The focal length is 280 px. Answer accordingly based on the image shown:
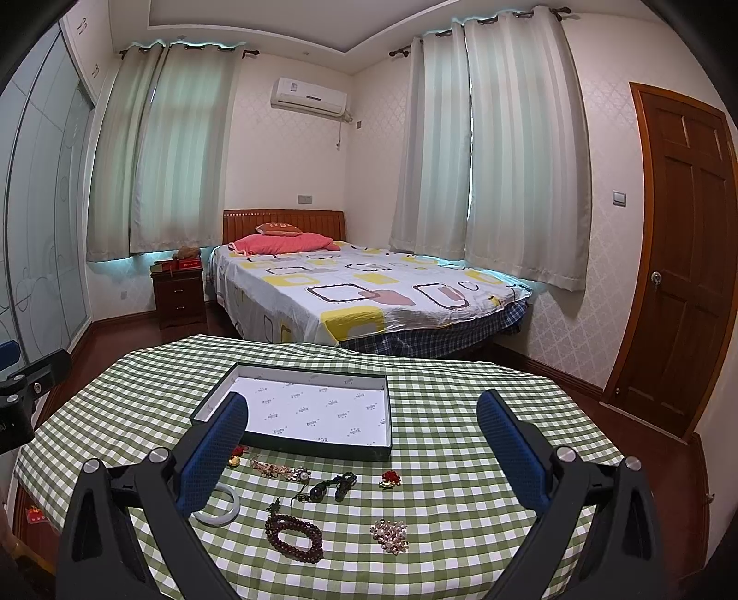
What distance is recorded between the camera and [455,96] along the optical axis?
160.4 cm

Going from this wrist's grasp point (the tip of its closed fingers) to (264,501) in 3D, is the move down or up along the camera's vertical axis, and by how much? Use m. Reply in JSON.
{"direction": "down", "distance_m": 0.205}

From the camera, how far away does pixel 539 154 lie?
1259 millimetres

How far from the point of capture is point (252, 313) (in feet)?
4.230

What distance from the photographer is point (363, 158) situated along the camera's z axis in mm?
2712

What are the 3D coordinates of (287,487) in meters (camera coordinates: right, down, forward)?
(-0.099, 0.233, 0.327)

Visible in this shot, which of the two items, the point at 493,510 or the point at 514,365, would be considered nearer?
the point at 493,510

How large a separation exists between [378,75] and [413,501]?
347.9cm

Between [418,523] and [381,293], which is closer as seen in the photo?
[418,523]

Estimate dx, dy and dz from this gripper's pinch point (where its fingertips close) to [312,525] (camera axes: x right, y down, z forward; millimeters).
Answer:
(-57, 212, 137)

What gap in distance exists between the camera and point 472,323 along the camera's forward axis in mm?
1245

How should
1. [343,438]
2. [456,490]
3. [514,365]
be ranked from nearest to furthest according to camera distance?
[456,490] → [343,438] → [514,365]

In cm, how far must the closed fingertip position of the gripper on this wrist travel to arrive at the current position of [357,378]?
45.4

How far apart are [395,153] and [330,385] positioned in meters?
2.464

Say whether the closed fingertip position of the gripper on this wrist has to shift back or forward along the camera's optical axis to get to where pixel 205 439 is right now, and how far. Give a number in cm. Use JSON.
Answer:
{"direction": "back", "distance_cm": 5.1}

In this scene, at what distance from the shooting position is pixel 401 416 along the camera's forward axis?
0.500 metres

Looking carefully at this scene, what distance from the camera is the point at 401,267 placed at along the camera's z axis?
1808 millimetres

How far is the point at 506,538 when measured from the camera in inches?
9.30

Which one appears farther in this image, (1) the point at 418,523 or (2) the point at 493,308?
(2) the point at 493,308

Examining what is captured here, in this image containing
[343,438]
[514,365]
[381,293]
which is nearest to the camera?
[343,438]

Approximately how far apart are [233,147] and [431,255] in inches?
83.94

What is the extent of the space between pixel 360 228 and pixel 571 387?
247.8 cm

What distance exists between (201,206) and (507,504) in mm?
2758

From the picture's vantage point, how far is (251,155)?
91.72 inches

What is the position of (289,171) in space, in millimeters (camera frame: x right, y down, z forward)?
(-730, -1532, 2632)

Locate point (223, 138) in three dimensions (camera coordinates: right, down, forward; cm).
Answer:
(-123.5, -161.9, 196.9)

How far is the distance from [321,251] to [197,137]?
164.1 centimetres
